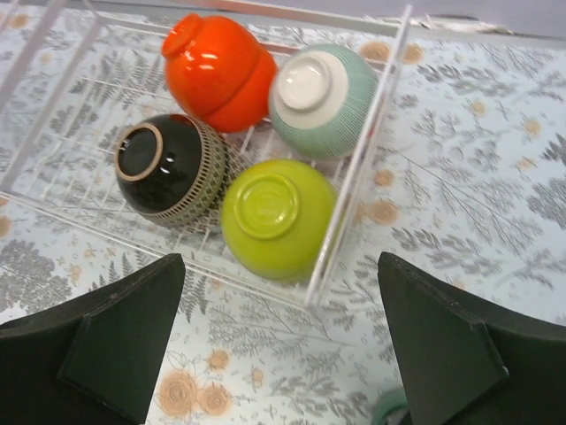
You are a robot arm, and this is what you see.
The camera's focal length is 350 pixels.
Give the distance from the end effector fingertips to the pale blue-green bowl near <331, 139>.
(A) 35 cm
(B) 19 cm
(B)
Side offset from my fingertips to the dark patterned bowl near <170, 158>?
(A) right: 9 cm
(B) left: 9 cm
(B)
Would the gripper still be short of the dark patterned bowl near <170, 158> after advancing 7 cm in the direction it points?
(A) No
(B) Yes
(B)
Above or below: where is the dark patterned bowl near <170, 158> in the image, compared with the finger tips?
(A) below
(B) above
(B)
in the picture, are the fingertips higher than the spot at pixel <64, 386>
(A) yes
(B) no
(A)
